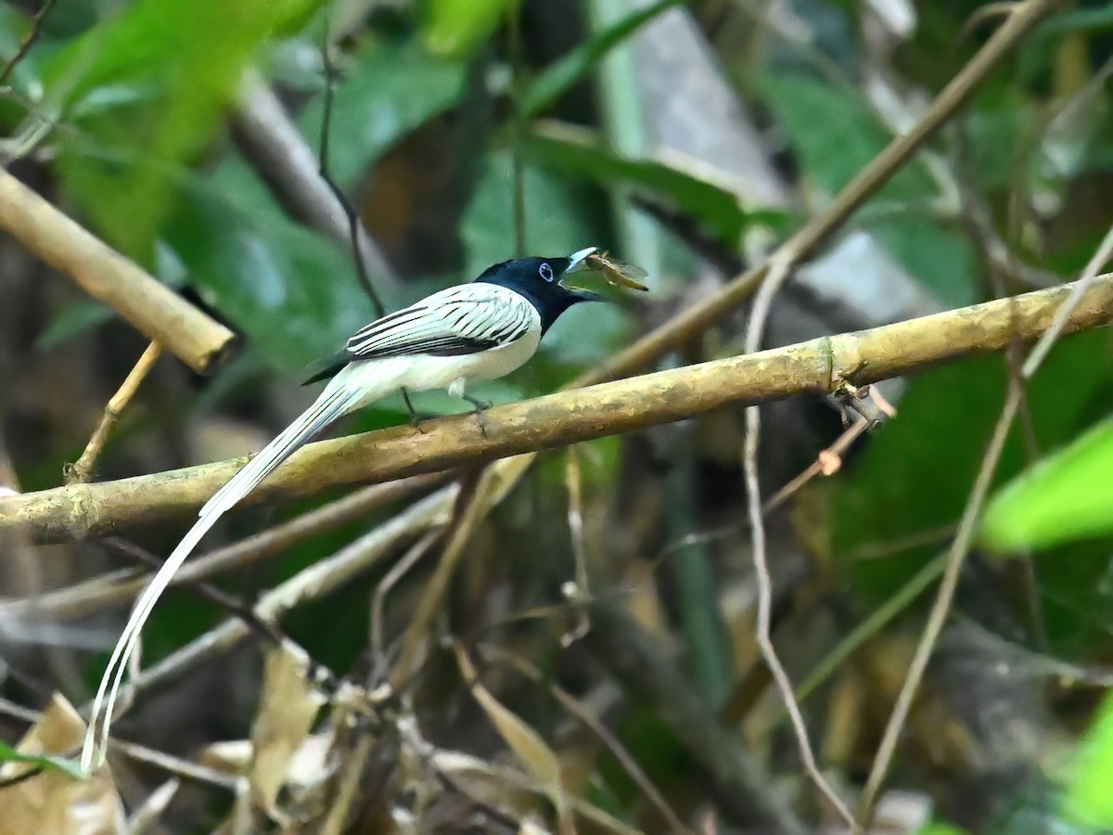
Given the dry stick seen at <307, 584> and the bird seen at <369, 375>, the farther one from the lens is the dry stick.
